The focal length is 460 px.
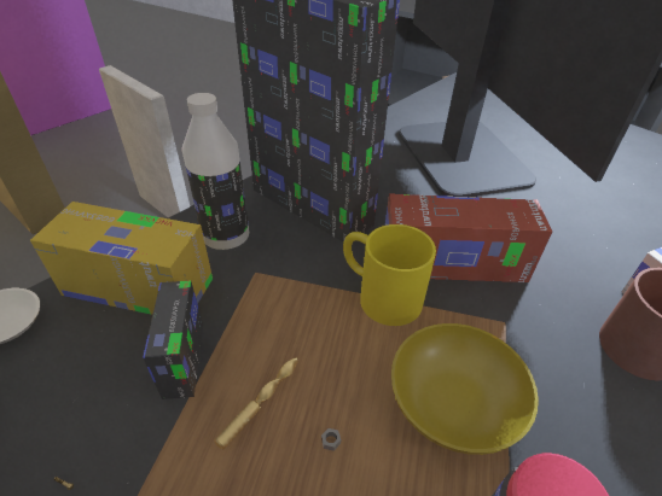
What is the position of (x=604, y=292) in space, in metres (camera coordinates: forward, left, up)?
(0.564, -0.344, -0.057)

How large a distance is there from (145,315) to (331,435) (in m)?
0.25

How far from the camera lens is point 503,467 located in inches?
15.88

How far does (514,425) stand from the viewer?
1.359 feet

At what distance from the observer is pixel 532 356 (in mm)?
492

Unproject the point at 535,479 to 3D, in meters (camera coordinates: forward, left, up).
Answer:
(0.253, -0.116, -0.131)

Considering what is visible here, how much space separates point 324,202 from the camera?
1.987ft

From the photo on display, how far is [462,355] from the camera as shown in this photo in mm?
478

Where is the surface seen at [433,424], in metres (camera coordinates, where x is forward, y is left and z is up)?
(0.428, -0.097, -0.167)

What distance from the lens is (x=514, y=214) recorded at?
537 millimetres

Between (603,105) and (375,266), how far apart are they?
29.7cm

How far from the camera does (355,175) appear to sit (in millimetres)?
548

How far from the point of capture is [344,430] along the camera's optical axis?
428mm

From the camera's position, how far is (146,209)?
77.39 inches

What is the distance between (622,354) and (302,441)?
34.7 cm

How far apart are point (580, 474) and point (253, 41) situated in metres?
0.52

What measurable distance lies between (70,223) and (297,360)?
0.28 m
